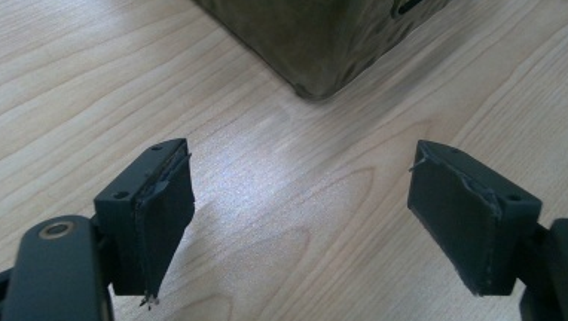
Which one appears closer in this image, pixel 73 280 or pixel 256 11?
pixel 73 280

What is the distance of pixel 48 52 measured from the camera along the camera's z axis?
0.15m

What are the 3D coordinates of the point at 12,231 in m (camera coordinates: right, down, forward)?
(-0.099, 0.026, 0.115)

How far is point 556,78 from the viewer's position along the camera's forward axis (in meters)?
0.17

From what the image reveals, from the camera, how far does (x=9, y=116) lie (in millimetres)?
133

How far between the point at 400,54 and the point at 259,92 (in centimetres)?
7.8

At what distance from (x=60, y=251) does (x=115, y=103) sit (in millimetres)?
95

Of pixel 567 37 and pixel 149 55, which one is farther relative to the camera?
pixel 567 37

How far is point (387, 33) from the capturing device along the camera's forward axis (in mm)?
144

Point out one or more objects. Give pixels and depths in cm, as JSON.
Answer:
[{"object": "wooden bench", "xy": [76, 76], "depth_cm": 14.4}]

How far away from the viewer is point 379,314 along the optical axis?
0.12 m

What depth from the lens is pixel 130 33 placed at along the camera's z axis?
0.16 meters

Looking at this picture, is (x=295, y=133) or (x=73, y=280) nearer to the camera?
(x=73, y=280)

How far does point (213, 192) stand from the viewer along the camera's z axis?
12.9 cm

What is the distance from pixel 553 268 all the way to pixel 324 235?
75 millimetres

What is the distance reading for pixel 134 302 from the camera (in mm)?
110

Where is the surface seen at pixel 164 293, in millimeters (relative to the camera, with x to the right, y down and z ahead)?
(-42, 47, 112)

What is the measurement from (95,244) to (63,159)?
81mm
